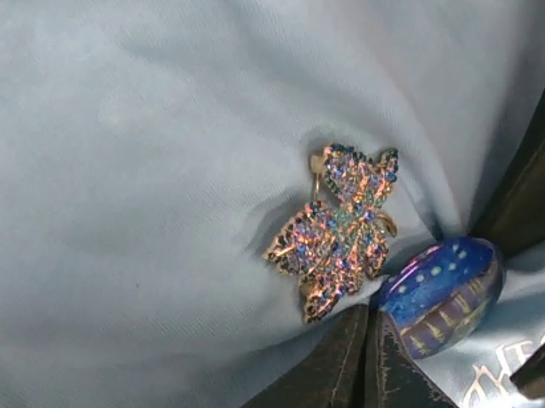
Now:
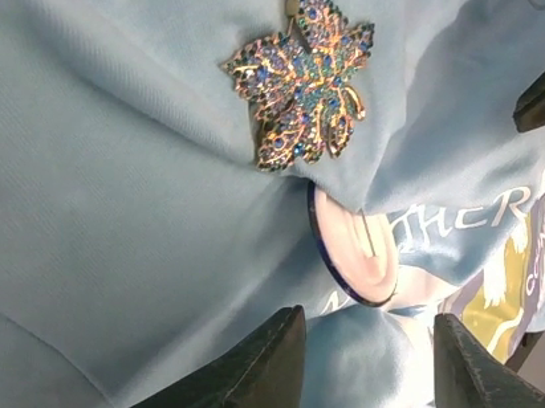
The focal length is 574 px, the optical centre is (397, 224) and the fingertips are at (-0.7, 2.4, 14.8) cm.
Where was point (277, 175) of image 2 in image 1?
[327, 320]
